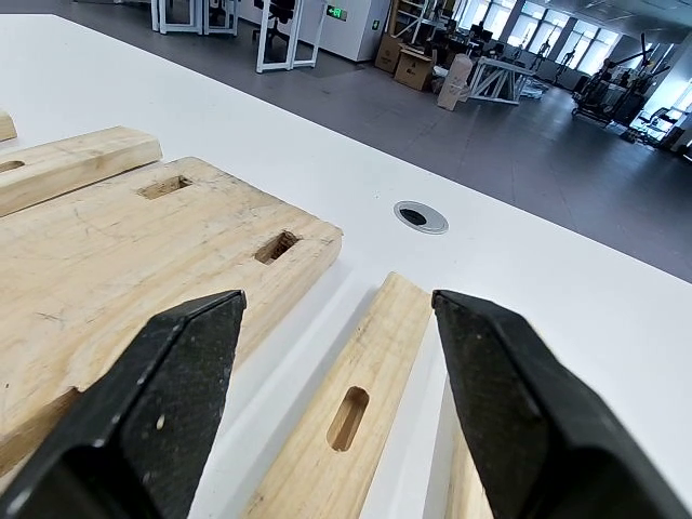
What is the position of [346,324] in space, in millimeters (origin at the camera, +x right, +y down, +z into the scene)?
(2, 28, 204)

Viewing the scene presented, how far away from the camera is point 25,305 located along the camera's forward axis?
13.1cm

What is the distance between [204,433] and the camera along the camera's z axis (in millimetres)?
75

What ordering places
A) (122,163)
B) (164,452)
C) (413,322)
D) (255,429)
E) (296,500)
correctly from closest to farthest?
(164,452), (296,500), (255,429), (413,322), (122,163)

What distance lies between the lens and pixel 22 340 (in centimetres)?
12.1

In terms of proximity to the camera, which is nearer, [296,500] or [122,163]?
[296,500]

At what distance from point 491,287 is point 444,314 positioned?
0.662 feet

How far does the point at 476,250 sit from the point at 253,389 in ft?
0.791

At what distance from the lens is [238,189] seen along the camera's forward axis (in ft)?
0.764

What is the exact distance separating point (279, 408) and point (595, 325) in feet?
0.866

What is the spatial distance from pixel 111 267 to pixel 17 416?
73mm

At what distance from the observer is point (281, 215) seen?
22.4cm

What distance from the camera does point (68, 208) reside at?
178mm

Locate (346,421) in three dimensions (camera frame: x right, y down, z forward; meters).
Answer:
(0.002, 0.061, 0.143)

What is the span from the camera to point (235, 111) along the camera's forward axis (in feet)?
1.328

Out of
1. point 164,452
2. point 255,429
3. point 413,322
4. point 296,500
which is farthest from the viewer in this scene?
point 413,322

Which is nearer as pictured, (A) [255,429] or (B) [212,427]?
(B) [212,427]

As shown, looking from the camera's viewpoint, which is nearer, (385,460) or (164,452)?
(164,452)

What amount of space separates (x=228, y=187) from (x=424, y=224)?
184mm

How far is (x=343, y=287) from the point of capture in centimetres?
22.7

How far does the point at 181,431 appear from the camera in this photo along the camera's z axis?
0.066m

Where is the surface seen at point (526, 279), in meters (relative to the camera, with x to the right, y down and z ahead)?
(0.165, -0.001, 0.295)

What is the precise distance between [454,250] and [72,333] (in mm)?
274
